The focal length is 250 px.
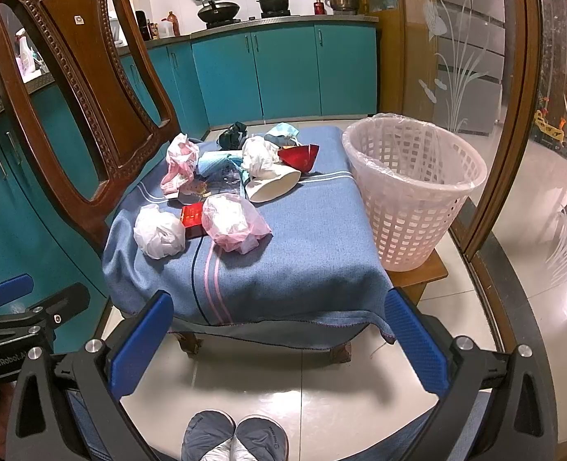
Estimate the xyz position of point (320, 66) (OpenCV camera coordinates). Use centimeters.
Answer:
(25.4, -110.5, 143.8)

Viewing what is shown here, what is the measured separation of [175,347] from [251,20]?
1.891 m

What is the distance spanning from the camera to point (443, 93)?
0.756 metres

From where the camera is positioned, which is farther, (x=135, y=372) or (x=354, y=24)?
(x=354, y=24)

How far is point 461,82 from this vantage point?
2.000 feet

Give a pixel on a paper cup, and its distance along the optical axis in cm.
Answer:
(274, 187), 39.3 cm

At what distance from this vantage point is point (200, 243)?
355 millimetres

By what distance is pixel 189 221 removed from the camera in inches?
14.24

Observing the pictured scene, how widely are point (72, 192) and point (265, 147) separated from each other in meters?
0.306

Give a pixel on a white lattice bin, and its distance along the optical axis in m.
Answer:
[412, 193], 0.333 m

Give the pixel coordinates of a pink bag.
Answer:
(233,222)

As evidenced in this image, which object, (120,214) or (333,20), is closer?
(120,214)

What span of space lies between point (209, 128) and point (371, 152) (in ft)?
5.201

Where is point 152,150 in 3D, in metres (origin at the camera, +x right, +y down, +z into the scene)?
(-0.279, -0.166, 0.466)

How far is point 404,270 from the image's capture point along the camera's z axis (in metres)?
0.511

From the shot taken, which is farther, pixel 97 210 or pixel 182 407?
pixel 182 407

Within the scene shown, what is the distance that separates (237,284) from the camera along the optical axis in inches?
12.16

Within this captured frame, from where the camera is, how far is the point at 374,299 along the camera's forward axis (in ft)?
0.995

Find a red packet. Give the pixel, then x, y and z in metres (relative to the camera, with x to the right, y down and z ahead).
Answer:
(192, 220), at (-0.137, -0.015, 0.363)

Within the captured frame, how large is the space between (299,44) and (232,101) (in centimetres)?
63.3

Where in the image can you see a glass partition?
[485,76]

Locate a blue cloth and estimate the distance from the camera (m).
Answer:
(284,257), 0.314 m

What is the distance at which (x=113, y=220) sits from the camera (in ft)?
1.170
